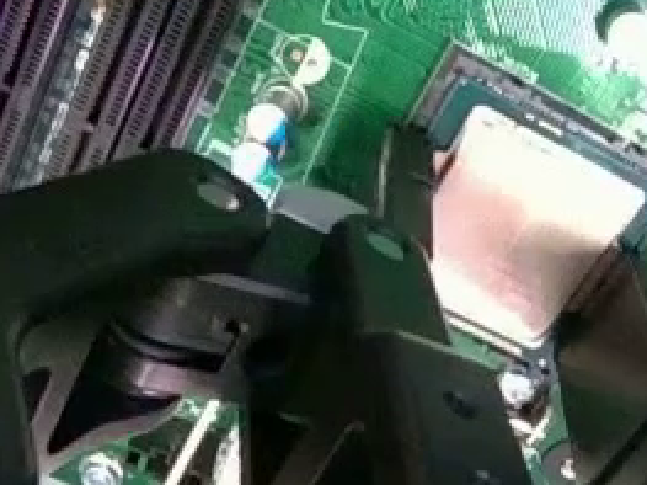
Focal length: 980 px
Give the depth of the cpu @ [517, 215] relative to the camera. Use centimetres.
I'd say 14.6 cm.

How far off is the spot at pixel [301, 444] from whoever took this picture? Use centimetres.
Around 10.4 cm.

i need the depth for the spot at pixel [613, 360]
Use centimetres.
It's about 13.9 cm away.

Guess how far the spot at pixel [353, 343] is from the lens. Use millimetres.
That's 97 mm.

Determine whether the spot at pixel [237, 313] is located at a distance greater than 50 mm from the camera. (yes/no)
yes

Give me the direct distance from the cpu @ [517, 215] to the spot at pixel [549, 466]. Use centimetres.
roughly 5.8 cm

